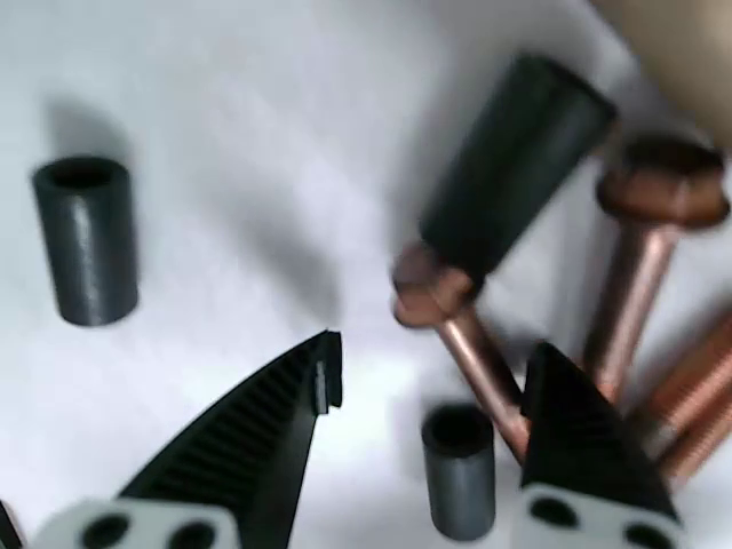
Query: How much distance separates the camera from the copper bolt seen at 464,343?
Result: 118 mm
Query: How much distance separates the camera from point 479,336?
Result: 119 mm
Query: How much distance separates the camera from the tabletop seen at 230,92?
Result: 106 mm
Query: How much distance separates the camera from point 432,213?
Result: 105 mm
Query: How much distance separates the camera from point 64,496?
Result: 209 mm
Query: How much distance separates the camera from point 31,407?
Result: 181 mm
